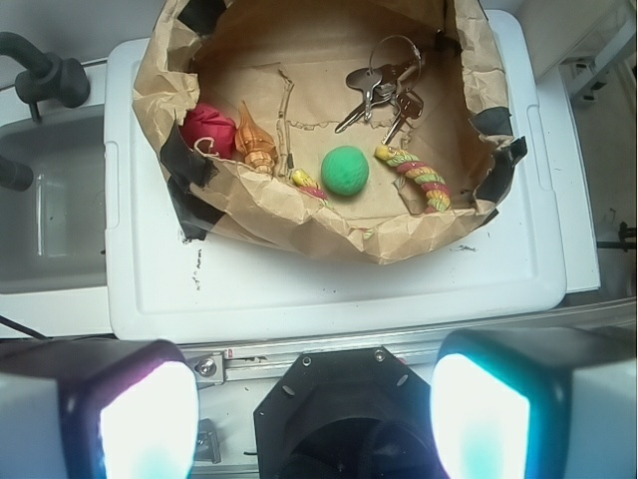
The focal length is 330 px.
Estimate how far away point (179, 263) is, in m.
0.30
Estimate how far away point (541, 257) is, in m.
0.30
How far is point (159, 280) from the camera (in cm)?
29.8
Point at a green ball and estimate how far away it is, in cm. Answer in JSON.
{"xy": [344, 167], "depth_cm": 28.1}
